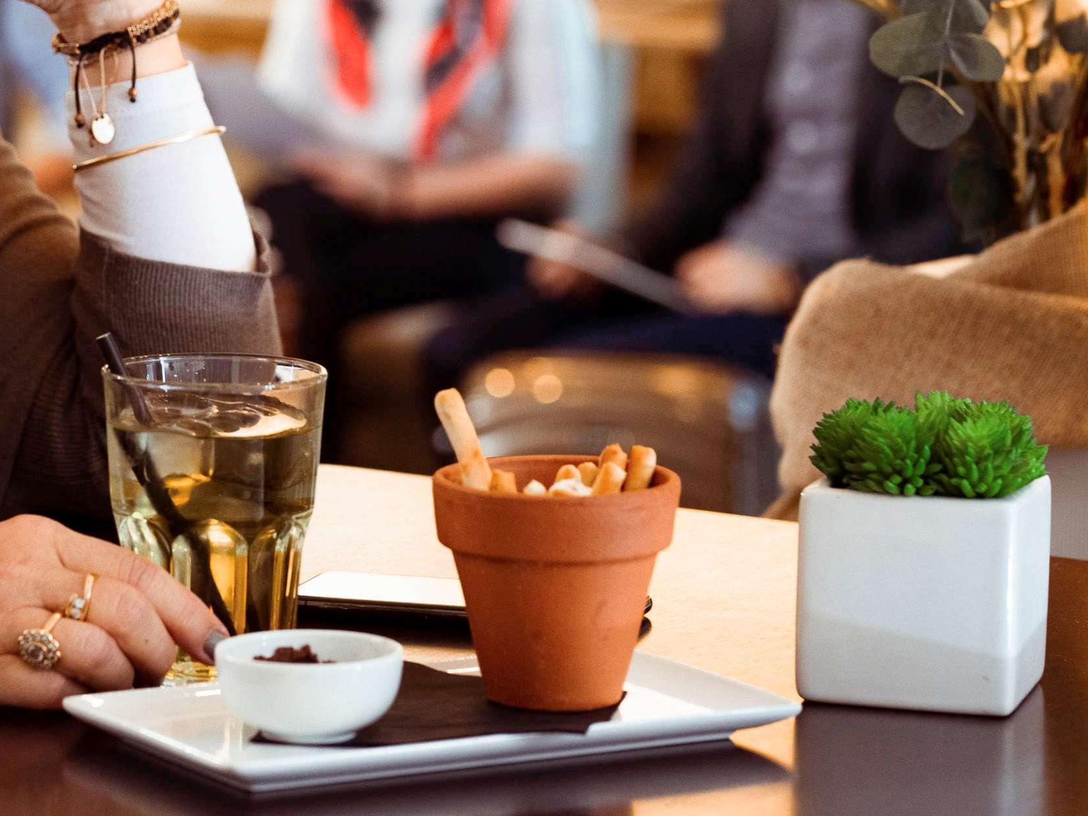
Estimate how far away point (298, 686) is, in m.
1.562
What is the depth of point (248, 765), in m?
1.585
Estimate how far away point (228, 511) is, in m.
1.708
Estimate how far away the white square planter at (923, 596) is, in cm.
165.1
